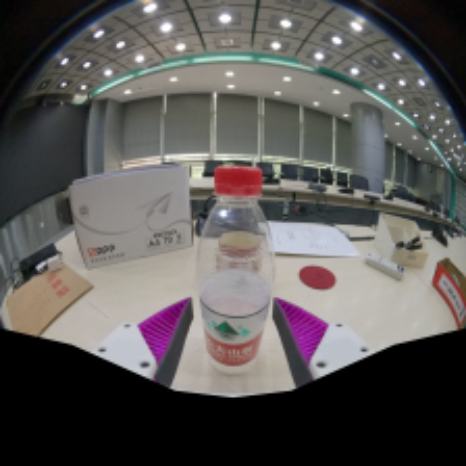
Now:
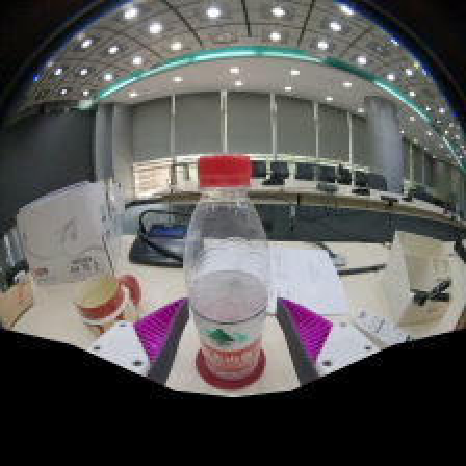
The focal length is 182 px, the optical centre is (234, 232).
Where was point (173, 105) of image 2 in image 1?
[165, 104]
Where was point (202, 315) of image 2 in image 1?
moved
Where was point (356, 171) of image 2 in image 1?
[338, 172]
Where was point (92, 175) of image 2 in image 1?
[83, 171]
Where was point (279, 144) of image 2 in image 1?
[265, 146]
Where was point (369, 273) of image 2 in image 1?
[364, 241]
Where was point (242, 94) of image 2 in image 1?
[232, 96]
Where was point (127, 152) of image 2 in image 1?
[117, 150]
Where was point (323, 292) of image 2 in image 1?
[344, 246]
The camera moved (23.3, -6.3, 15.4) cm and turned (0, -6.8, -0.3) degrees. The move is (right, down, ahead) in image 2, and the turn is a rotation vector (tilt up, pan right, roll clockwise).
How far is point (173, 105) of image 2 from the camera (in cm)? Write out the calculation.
Match in image 1: (165, 104)
Lens distortion: too large to triangulate
Estimated depth ~ 389.9 cm
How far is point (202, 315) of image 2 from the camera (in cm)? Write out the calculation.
Match in image 1: it moved, so can't triangulate
Estimated depth ~ 11.4 cm
